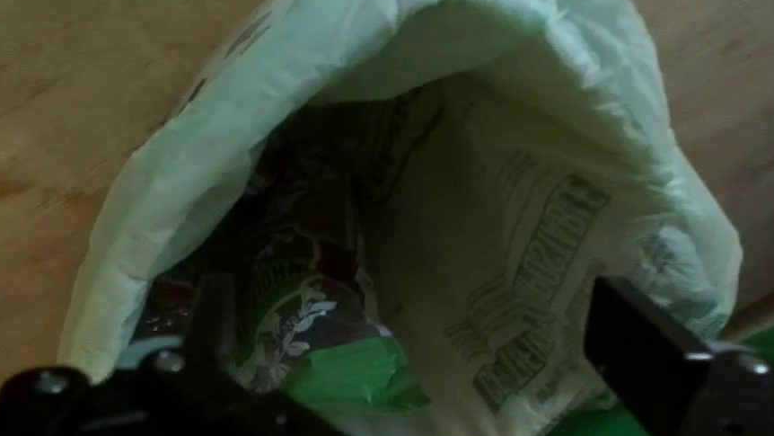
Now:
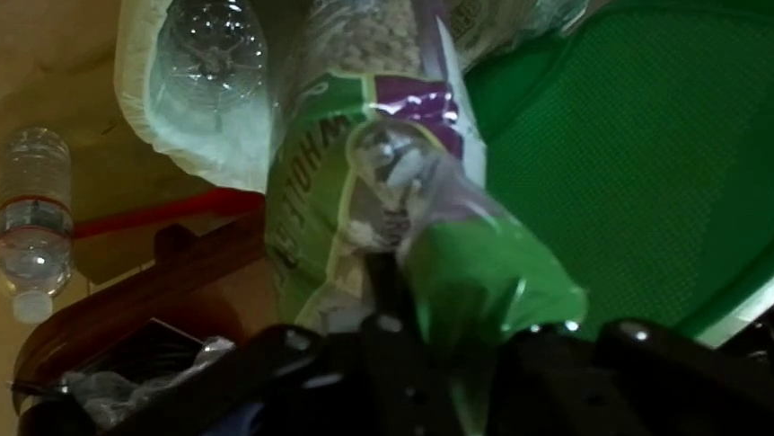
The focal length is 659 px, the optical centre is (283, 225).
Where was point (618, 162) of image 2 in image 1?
out of view
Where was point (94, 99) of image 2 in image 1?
hidden
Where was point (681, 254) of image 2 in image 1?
out of view
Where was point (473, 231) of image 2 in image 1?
moved
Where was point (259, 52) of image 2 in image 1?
hidden
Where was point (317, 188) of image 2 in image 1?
moved
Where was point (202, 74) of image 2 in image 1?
out of view
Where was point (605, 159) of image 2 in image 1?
out of view
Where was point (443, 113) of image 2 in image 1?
moved
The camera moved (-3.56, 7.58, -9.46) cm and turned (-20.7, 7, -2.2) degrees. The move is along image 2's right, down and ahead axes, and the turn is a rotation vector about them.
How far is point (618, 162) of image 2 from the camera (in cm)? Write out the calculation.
Match in image 1: out of view, so can't triangulate
Depth ≈ 33.5 cm
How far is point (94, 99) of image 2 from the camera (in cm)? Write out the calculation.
Match in image 1: hidden, so can't triangulate
Depth ≈ 61.1 cm
